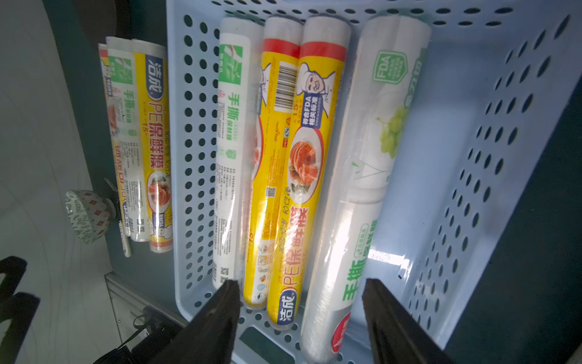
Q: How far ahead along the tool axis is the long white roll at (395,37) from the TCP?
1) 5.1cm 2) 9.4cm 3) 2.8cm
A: 2
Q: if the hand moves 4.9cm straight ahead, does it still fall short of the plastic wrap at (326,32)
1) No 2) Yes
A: 2
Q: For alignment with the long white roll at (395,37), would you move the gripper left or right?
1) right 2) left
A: 1
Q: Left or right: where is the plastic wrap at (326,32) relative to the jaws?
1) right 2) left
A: 1
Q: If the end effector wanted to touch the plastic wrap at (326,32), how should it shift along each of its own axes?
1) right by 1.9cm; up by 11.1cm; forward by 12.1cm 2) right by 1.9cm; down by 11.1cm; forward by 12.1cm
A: 1
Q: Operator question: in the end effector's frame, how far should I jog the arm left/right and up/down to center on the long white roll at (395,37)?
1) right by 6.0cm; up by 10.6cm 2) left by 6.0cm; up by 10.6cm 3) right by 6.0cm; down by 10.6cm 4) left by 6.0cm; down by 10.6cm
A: 1
